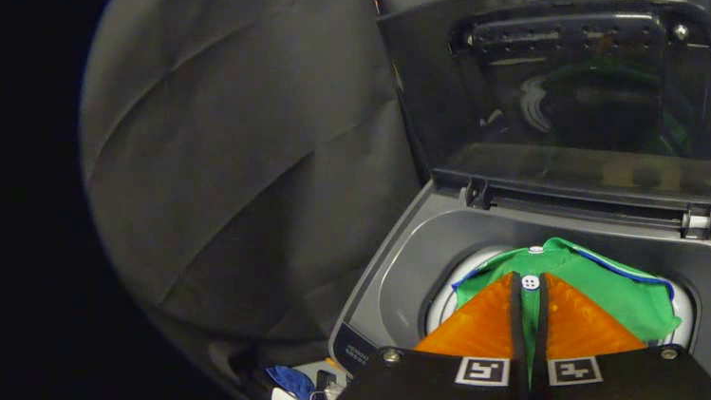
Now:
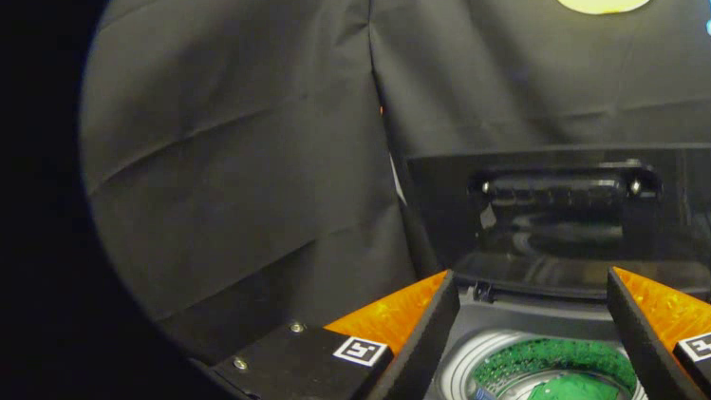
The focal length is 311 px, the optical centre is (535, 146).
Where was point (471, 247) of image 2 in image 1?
[469, 134]
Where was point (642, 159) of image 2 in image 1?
out of view
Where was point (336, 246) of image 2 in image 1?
[332, 157]
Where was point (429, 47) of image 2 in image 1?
out of view
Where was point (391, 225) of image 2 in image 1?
[390, 125]
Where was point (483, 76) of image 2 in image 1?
out of view
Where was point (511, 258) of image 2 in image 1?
[512, 146]
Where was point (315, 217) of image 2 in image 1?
[308, 127]
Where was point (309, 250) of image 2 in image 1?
[305, 166]
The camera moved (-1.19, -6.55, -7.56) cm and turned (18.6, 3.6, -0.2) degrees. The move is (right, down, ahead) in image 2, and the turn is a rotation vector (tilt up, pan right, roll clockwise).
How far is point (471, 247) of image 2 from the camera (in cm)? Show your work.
In image 1: (469, 134)
Lens distortion: too large to triangulate
Estimated depth ≈ 38.3 cm
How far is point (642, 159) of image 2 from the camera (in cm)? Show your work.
In image 1: out of view, so can't triangulate
Estimated depth ≈ 27.1 cm
